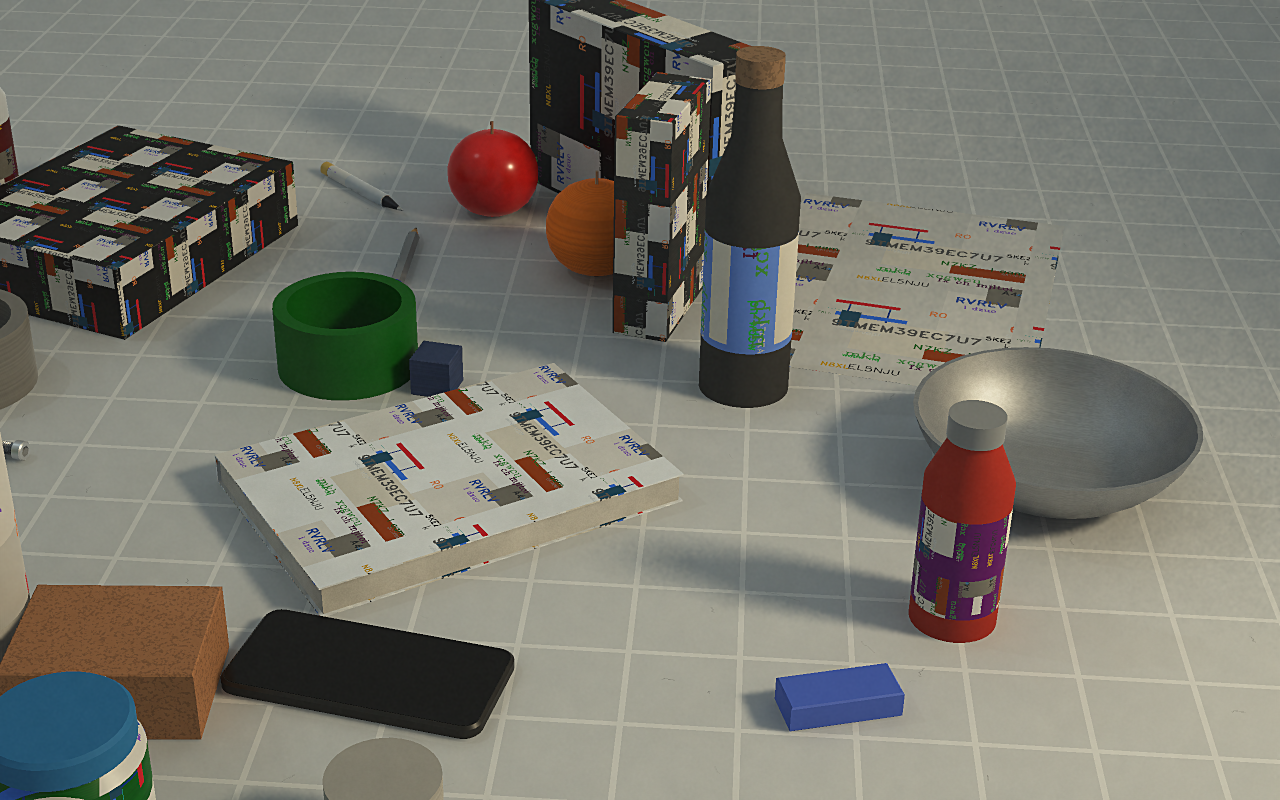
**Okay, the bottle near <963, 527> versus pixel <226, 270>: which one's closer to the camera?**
The bottle near <963, 527>.

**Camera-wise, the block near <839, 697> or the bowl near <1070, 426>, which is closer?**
The block.

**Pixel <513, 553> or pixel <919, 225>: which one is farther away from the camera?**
Pixel <919, 225>.

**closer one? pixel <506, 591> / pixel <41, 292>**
Pixel <506, 591>.

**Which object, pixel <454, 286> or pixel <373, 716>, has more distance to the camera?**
Pixel <454, 286>.

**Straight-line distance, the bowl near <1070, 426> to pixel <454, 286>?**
Around 46.0 cm.

